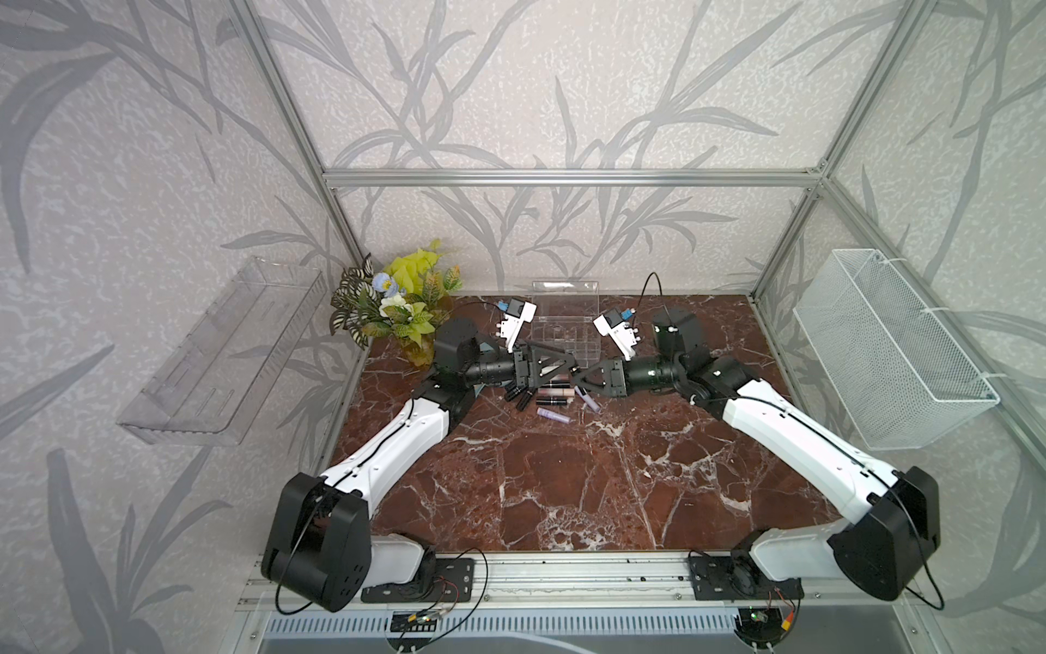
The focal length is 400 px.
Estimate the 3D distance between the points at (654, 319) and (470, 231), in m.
0.674
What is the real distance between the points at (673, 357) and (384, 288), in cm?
62.9
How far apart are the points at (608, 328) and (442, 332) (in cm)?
27.2
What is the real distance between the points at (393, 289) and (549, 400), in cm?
44.0
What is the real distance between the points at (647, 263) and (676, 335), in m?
0.659
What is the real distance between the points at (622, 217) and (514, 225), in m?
0.294
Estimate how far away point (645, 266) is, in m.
1.205
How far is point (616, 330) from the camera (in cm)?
67.8
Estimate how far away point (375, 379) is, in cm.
104.6
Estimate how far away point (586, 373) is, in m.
0.688
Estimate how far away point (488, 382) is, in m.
0.677
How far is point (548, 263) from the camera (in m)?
1.196
